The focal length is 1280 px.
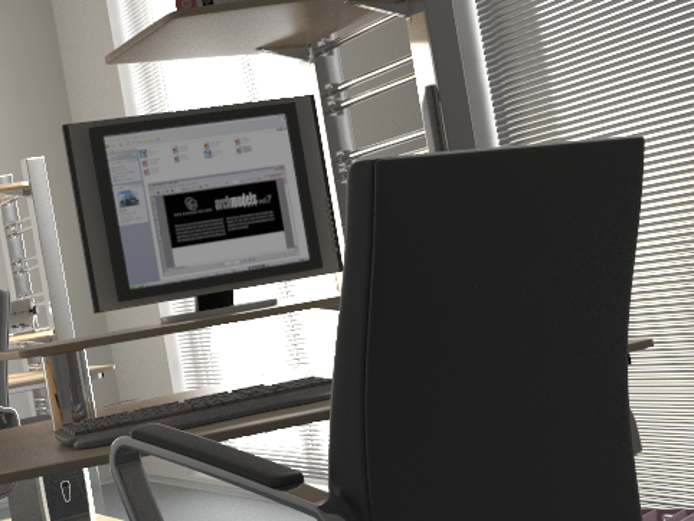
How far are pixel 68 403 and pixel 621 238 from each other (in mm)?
1147

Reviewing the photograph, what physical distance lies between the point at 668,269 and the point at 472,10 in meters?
1.08

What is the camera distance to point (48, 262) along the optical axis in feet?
16.3

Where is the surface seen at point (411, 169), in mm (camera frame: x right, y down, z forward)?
(66, -94, 1313)

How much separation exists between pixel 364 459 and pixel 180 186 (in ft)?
4.31

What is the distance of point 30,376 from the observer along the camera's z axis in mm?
4831

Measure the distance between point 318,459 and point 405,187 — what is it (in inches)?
158

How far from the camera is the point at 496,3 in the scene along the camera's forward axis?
151 inches

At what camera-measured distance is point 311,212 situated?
2.64 metres

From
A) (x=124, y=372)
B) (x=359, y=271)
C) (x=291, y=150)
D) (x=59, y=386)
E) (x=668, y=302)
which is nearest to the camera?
(x=359, y=271)

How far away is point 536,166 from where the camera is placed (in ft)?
4.79

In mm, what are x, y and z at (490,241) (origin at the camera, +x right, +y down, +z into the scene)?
(160, -21, 1423)

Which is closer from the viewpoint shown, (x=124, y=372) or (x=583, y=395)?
(x=583, y=395)

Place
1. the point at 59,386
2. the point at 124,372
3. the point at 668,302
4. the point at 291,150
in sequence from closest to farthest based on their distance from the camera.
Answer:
the point at 59,386, the point at 291,150, the point at 668,302, the point at 124,372

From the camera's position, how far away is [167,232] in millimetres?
2549

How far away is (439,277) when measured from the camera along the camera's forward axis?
1373mm

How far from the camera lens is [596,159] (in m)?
1.54

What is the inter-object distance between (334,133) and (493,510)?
1606 mm

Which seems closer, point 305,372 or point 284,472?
point 284,472

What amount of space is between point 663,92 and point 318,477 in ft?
8.32

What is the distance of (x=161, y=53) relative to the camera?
109 inches

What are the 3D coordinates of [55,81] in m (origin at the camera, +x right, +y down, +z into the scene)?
(-1.59, -0.97, 6.99)

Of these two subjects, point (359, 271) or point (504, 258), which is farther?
point (504, 258)
